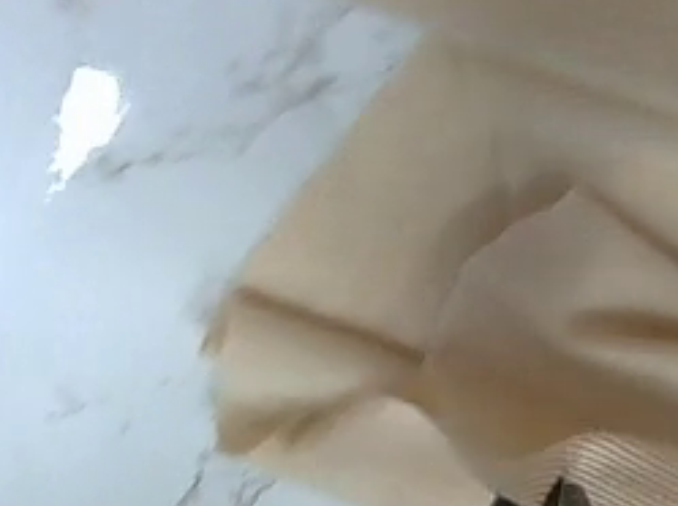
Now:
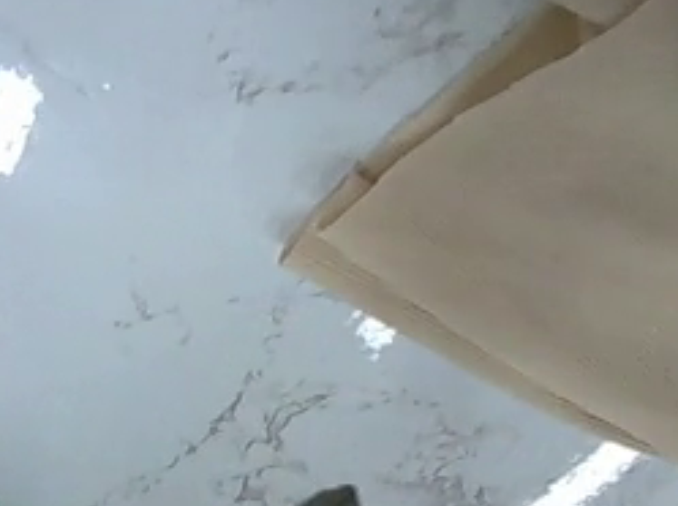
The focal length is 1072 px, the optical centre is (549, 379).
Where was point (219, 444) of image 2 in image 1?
out of view
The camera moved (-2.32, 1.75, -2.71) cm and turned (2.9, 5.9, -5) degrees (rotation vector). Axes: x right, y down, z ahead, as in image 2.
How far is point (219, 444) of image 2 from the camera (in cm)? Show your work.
In image 1: out of view, so can't triangulate
Estimated depth ≈ 22.2 cm
